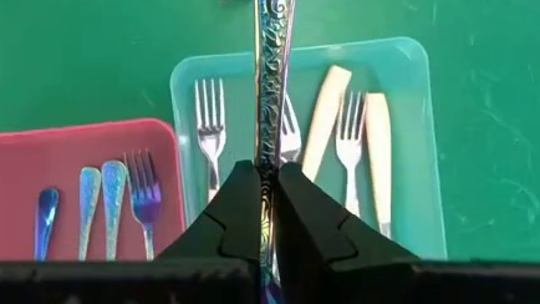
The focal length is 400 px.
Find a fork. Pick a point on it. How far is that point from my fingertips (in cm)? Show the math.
Where the fingertips would meet: pixel (263, 179), depth ≈ 10.9 cm
Fork: pixel (144, 185), depth ≈ 34.3 cm
Forward = object depth - fingertip depth = 34.3 - 10.9 = 23.4 cm
Right of the fingertips ≈ -7.9 cm
Down from the fingertips ≈ 4.4 cm
Total distance = √(forward² + right² + down²) = √(23.4² + (-7.9)² + 4.4²) = 25.1 cm
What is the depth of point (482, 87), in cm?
35.8
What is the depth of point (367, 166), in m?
0.354
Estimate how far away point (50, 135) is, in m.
0.342
